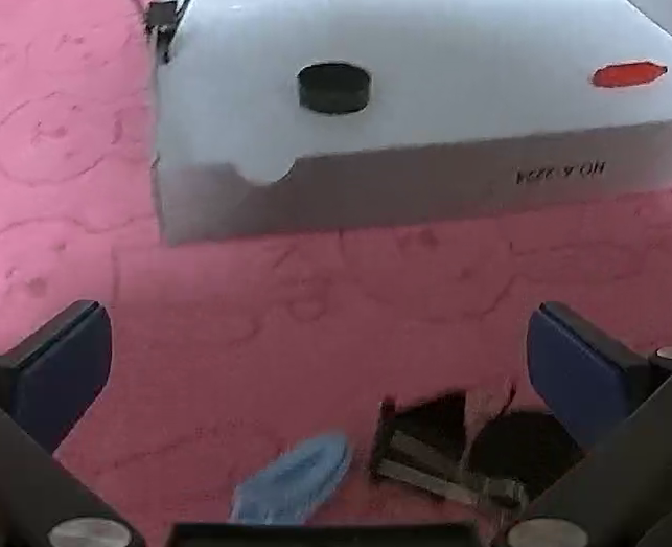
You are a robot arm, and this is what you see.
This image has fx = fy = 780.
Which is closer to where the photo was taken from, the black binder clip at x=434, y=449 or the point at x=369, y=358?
The black binder clip at x=434, y=449
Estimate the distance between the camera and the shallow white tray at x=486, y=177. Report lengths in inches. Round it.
11 in
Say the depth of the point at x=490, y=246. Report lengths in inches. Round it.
11 in
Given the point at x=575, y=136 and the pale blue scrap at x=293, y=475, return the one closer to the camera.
The pale blue scrap at x=293, y=475
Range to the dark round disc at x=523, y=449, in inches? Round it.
8 in
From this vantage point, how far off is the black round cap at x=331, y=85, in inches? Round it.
14 in
